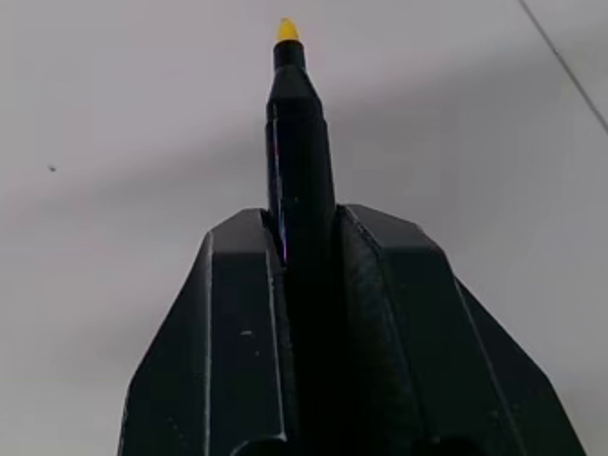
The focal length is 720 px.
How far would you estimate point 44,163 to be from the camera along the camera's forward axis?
0.201 m

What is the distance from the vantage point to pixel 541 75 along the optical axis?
24.4 cm

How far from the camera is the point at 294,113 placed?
100mm

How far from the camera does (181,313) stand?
0.073 m

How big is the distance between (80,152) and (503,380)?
0.544 ft

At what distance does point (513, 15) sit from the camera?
0.834ft

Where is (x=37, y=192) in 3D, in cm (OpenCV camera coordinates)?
(-7.7, -1.0, 19.7)

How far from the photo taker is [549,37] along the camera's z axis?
244 mm

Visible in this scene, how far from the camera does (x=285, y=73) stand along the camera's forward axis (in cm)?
10.9

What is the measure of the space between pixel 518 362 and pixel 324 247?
0.029m

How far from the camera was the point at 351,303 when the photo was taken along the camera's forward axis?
0.267 ft

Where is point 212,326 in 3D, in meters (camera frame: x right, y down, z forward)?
(-0.009, 0.009, 0.068)

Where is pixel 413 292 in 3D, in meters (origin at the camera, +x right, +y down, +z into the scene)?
(0.010, 0.006, 0.071)

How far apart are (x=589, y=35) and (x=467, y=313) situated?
20.5 centimetres

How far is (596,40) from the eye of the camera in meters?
0.246
